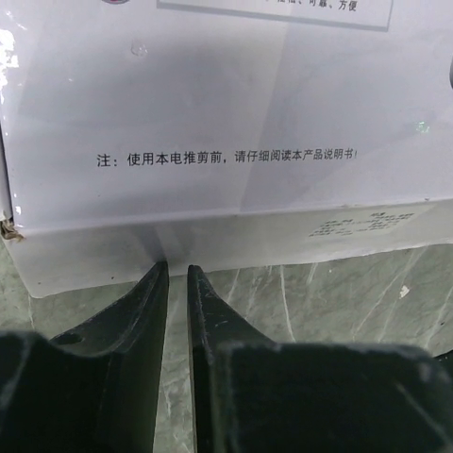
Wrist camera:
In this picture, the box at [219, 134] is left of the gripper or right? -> right
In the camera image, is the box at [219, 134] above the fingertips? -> yes
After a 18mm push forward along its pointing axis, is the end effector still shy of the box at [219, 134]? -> no
